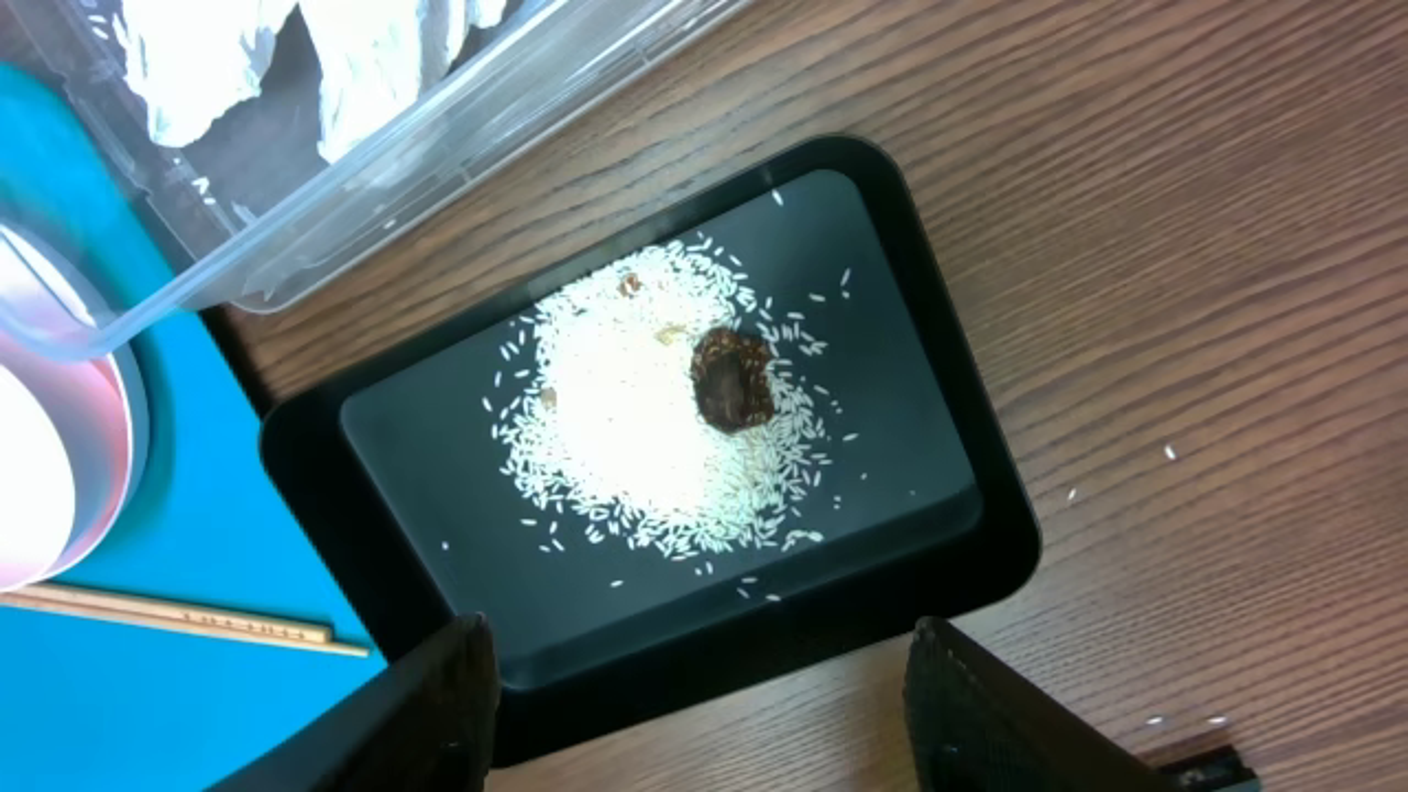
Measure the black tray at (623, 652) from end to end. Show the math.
Physical size ~ 28.0 cm
Edges: (372, 631), (962, 341)
Apparent size = sqrt((962 - 372)**2 + (631 - 341)**2) = 657 px
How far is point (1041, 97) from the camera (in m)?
0.264
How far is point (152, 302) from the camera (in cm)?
20.6
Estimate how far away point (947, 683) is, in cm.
7.9
